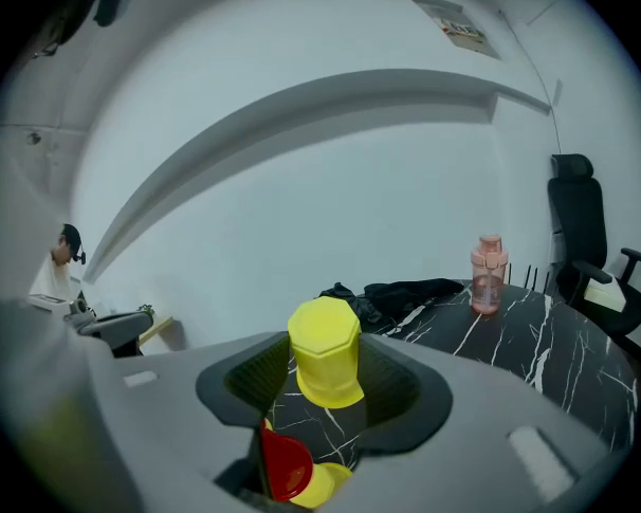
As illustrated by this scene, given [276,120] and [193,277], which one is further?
[193,277]

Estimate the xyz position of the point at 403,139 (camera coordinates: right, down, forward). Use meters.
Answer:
(0.333, -0.473, 0.508)

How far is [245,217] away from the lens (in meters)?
0.652

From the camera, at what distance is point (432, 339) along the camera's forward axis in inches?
10.71

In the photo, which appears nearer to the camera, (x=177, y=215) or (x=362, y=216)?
(x=362, y=216)

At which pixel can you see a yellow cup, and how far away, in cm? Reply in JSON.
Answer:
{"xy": [324, 350], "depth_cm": 9.6}

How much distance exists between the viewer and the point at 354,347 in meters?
0.100

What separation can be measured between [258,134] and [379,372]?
0.815 meters

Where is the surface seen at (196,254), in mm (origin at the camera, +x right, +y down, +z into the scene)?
(-664, -10, 728)

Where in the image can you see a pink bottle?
[490, 272]

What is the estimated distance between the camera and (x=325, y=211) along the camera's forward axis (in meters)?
0.614

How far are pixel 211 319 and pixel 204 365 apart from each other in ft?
3.452

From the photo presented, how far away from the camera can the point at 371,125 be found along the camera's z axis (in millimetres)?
508

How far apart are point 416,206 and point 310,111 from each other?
584 mm

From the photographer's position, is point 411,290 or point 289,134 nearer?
point 411,290

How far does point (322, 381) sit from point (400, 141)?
0.760 metres

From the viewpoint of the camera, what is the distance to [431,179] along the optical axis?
53.5cm

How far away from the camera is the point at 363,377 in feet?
0.298

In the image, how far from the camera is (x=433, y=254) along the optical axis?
1.997 feet
